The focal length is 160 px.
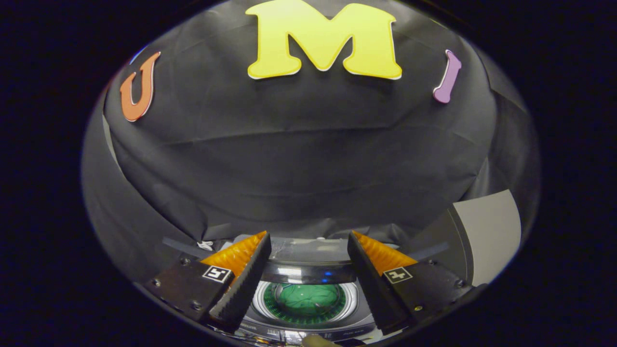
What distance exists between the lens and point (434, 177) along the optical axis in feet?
1.91

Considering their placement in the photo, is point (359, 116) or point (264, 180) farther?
point (264, 180)

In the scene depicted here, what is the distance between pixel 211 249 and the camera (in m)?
0.79

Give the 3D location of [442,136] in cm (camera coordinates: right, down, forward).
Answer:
(49.9, -17.0, 42.0)

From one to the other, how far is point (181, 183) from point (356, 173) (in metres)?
0.71

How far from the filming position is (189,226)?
677 millimetres

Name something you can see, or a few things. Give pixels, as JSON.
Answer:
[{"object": "small top-loading washing machine", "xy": [308, 275]}, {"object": "grey panel", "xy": [491, 231]}]

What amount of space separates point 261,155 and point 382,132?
0.36 meters

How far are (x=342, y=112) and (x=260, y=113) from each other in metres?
0.20

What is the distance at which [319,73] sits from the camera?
0.885 ft

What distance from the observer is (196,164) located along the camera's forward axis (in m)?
0.42

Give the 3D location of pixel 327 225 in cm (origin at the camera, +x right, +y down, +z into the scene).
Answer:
(7.9, 32.0, 82.1)

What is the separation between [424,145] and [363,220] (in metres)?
0.57

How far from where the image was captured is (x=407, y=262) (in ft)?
0.26

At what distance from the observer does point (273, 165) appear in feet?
1.53

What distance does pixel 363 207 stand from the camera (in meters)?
0.71

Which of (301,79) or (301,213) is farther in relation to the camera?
(301,213)

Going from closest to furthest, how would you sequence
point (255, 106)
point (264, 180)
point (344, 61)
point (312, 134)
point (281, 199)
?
1. point (344, 61)
2. point (255, 106)
3. point (312, 134)
4. point (264, 180)
5. point (281, 199)
